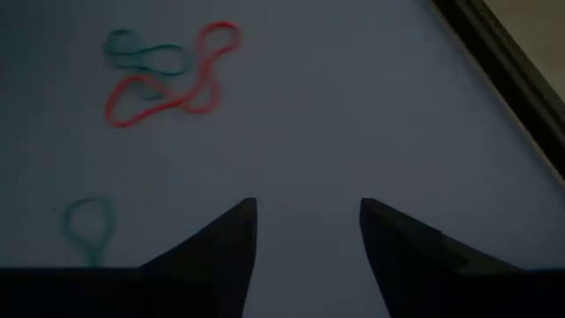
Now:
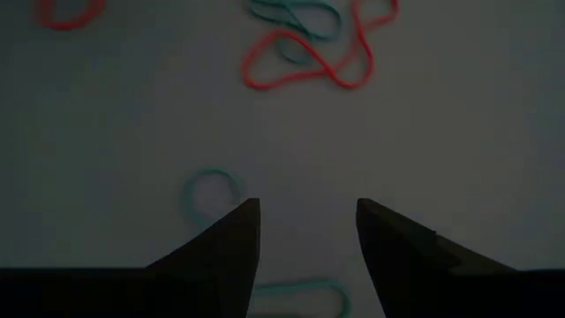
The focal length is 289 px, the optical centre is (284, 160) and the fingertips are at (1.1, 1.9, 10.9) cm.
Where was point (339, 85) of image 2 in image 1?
[189, 112]
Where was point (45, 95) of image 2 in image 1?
out of view
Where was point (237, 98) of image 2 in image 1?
[103, 136]
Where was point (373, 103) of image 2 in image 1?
[221, 122]
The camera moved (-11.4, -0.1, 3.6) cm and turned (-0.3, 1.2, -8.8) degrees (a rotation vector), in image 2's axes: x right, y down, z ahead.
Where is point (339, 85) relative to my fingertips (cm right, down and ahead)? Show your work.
Same point in image 1: (189, 112)
Lens distortion: small
Corrected for the turn = (189, 112) rotated by (0.3, -1.2, 8.8) degrees = (191, 96)
Parallax in x = 191 - 339 = -148 px
Pixels from centre = 191 - 284 = -93 px
Depth = (focal length * move right - pixels from centre * move ahead) / parallax = (289 * (-11.4) - (-93) * 3.6) / (-148) = (-3294.6 - (-334.8)) / (-148) = -2959.8 / (-148) = 20.0 cm
Right of the camera = (x - centre x) * depth / focal length = (339 - 284) * 20.0 / 289 = 3.8 cm
Down from the camera = (y - centre y) * depth / focal length = (85 - 160) * 20.0 / 289 = -5.2 cm
Offset = (right, down, depth) - fingertips = (3.8, -5.2, 20.0) - (1.1, 1.9, 10.9) = (2.7, -7.1, 9.1) cm
Between the fingers? no
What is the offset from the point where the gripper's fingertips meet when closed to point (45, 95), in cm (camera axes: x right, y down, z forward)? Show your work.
Same point in image 1: out of view, so can't triangulate
Estimated depth ~ 17.2 cm
Right of the camera ~ -14.4 cm
Down from the camera ~ -3.9 cm
Offset = (right, down, depth) - fingertips = (-14.4, -3.9, 17.2) - (1.1, 1.9, 10.9) = (-15.5, -5.8, 6.3) cm
Between the fingers? no
